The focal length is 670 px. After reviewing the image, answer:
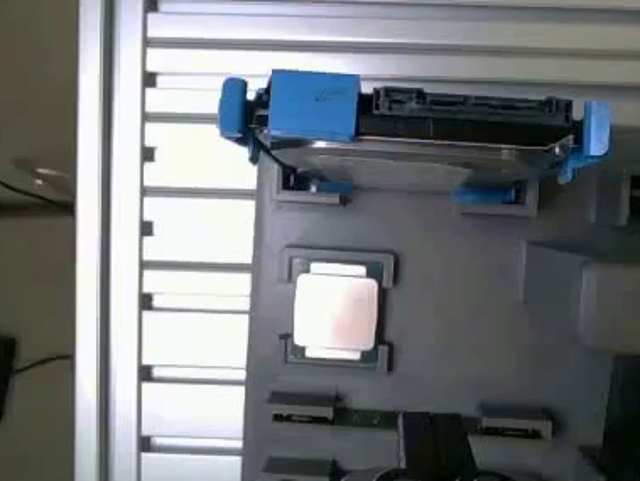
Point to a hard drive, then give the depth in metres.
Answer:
(412, 134), 0.199 metres

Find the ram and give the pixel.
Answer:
(399,419)

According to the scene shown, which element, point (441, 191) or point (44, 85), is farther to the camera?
point (44, 85)

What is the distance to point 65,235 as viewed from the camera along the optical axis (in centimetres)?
127.2

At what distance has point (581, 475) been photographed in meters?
0.328

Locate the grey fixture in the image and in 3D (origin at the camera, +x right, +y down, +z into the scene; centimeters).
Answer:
[568, 211], at (12.9, -1.5, 33.7)

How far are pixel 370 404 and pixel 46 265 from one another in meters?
1.072

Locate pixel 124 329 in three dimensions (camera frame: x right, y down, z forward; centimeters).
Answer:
(-10.7, 4.9, 37.6)

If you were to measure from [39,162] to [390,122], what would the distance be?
1233 millimetres

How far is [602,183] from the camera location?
0.331m

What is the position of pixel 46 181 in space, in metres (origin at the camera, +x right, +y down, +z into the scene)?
(-0.512, -0.111, 1.296)

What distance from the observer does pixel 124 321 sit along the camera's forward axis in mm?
376

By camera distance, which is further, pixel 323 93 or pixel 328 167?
pixel 328 167

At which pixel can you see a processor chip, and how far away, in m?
[340,313], 0.339 m

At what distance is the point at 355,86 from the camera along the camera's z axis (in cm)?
19.7

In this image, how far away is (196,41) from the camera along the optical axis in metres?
0.367

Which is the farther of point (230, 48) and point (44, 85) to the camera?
point (44, 85)

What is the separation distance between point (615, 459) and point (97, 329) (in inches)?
10.91

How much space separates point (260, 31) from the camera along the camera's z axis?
0.362 metres

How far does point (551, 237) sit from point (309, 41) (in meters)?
0.166

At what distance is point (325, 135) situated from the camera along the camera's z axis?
0.199 metres
